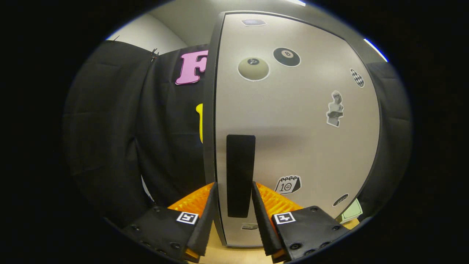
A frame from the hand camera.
Q: Please check if the tall black rectangular handle at pixel column 240, row 176's width goes beyond 2.1 cm. Reply YES or NO.
A: YES.
